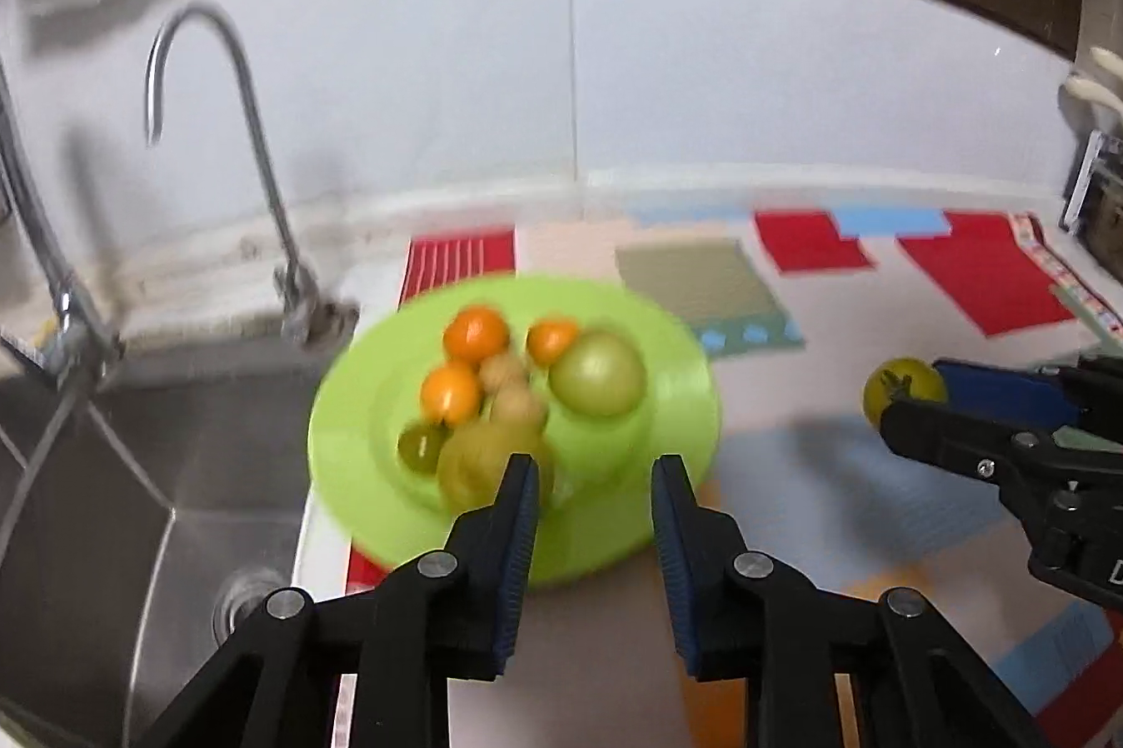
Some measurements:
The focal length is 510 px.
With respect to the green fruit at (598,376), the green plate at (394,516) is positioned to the left in the frame.
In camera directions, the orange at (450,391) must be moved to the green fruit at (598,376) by 7 cm right, 1 cm up and 1 cm back.
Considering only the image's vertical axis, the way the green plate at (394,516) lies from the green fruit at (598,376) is down.
